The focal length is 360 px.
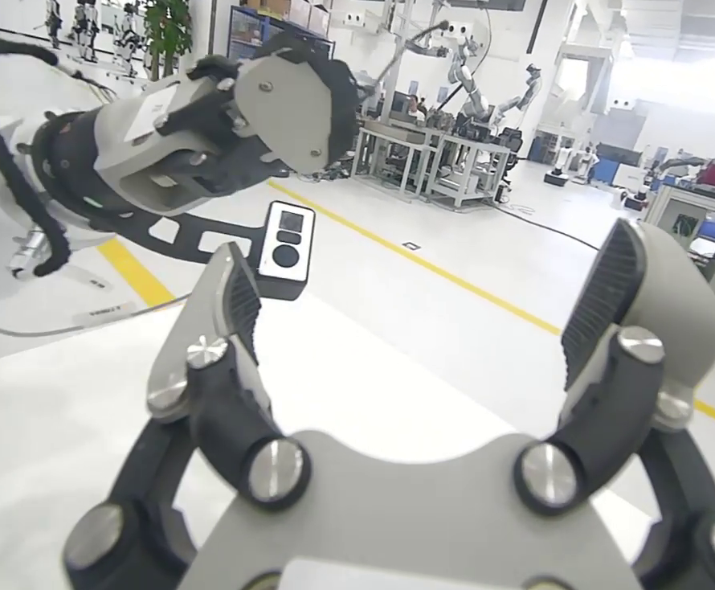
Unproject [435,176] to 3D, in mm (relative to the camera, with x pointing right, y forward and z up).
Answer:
(867, 3706, 1316)

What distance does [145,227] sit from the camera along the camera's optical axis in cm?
23.4

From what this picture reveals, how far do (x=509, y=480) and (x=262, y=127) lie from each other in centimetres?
15.8

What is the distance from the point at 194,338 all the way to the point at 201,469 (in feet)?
1.077

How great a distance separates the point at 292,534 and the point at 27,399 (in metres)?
0.458

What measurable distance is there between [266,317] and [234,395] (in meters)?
0.516

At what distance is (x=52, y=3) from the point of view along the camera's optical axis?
17.674 ft

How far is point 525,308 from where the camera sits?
2.195m

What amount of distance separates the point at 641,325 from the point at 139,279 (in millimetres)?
2067

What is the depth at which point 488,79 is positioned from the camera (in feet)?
17.618

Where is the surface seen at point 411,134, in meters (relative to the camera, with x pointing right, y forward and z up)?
(0.574, 3.515, 1.710)

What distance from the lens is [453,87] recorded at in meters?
4.043

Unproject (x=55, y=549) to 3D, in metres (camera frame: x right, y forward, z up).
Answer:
(-0.197, 0.320, -0.162)

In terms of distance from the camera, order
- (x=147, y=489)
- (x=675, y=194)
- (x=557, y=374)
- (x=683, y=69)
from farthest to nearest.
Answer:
(x=683, y=69), (x=675, y=194), (x=557, y=374), (x=147, y=489)

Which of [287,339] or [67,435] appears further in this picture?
[287,339]

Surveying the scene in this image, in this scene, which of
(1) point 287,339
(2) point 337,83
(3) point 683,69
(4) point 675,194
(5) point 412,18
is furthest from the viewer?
(3) point 683,69

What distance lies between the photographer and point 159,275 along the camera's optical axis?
6.242ft

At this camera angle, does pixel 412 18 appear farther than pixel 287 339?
Yes

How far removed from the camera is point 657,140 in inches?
188.54

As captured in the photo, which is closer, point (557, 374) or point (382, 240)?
point (557, 374)

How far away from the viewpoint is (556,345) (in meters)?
1.905

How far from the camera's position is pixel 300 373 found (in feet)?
1.648

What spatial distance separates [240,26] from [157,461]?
4880 millimetres
